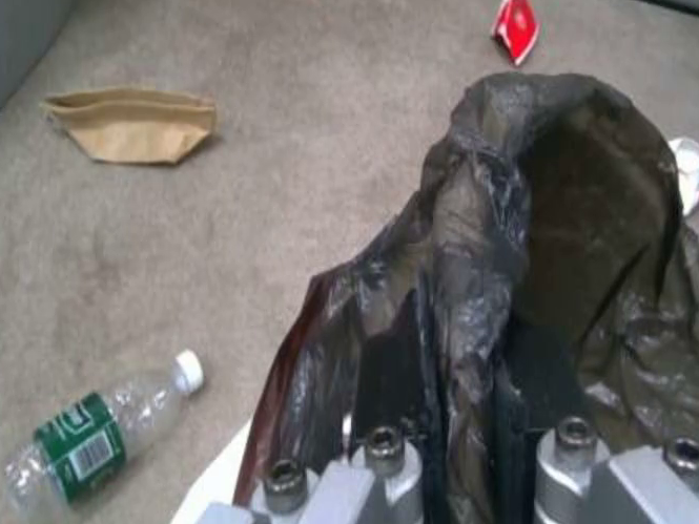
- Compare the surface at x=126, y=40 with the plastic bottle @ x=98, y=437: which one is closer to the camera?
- The plastic bottle @ x=98, y=437.
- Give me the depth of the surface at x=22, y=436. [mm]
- 542mm.
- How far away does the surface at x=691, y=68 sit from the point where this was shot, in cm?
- 112.0cm.
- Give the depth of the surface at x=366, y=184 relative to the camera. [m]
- 0.793m.
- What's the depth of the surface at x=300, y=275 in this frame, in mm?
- 683mm.
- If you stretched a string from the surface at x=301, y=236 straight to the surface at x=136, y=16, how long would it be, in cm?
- 49.0cm.
